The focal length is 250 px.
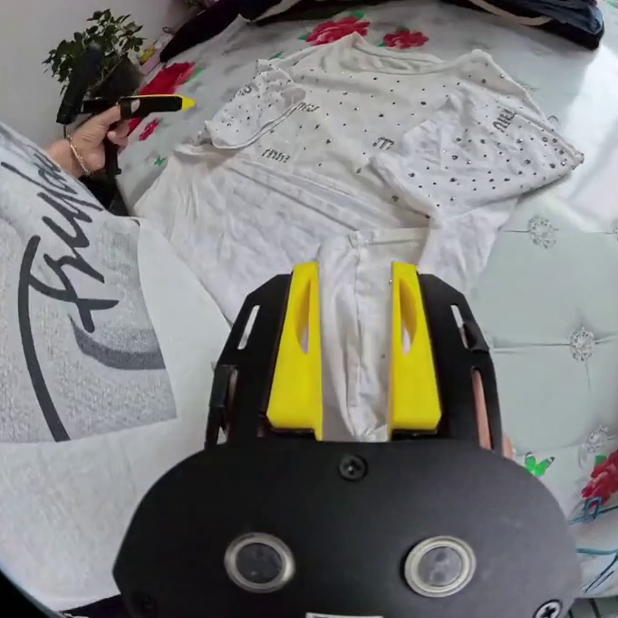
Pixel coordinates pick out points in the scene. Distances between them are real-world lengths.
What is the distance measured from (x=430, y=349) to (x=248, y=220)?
337mm

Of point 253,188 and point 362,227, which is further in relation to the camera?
point 253,188

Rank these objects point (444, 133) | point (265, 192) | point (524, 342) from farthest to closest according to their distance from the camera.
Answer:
1. point (265, 192)
2. point (444, 133)
3. point (524, 342)

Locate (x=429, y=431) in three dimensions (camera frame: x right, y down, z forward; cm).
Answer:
(3.1, 3.4, 5.9)

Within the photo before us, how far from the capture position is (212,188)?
39.3 cm

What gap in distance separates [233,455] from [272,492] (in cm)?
1.2

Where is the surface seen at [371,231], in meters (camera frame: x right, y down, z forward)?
(0.073, -0.090, 0.282)

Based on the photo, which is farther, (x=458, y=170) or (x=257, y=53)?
(x=257, y=53)

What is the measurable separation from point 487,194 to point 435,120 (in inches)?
5.48

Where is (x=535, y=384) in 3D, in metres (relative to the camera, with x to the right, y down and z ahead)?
(0.234, 0.091, 0.196)

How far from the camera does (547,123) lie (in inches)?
7.11

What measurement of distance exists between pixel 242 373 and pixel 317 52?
0.59 m

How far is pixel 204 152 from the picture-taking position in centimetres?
41.9

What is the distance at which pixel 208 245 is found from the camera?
37.8 centimetres

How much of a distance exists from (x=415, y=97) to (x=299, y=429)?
1.418 ft

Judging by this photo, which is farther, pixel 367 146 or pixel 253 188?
pixel 253 188

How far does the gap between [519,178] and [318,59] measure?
1.414 ft

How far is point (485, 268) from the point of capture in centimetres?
22.7

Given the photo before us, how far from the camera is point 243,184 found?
0.37m

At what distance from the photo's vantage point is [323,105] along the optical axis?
0.33 meters

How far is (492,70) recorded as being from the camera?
8.28 inches

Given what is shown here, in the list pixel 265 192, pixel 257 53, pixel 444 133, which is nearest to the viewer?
pixel 444 133

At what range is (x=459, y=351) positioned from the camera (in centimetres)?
7.1
